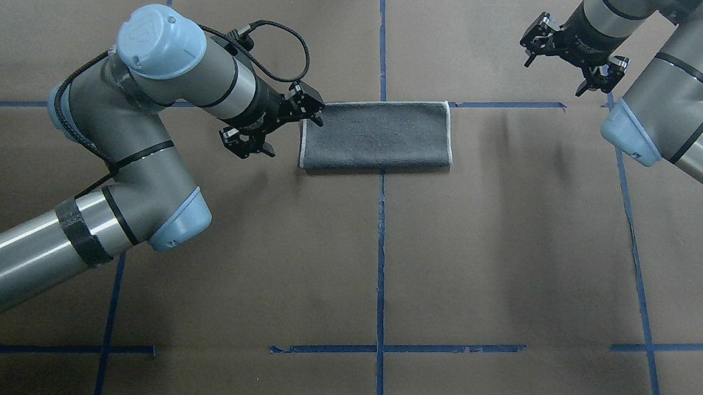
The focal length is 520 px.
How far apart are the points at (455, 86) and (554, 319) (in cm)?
41.7
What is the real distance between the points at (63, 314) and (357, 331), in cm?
43.7
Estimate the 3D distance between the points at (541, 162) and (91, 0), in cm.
87.8
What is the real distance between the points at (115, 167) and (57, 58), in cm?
50.4
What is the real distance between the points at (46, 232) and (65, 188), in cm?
35.6
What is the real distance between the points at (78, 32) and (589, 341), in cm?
101.5
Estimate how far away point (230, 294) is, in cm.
78.6
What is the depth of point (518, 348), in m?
0.759
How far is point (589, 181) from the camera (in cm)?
85.3
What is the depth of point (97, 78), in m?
0.553
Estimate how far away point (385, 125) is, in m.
0.874
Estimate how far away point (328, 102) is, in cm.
88.4
